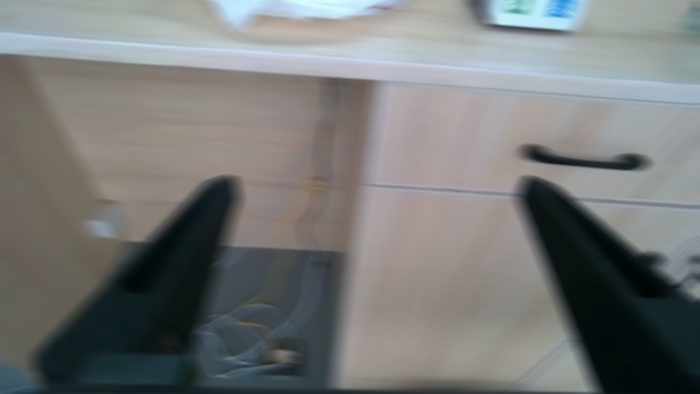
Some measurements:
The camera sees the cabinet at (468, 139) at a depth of 0.379 m.
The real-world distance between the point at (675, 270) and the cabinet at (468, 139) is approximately 0.474 m.
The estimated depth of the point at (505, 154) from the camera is 0.396 m.
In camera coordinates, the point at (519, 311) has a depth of 0.657 m.
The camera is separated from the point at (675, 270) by 0.582 m.
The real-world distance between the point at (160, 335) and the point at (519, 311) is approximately 0.693 m.
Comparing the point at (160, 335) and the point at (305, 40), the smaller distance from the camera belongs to the point at (160, 335).
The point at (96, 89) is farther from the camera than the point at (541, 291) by 0.269 m.
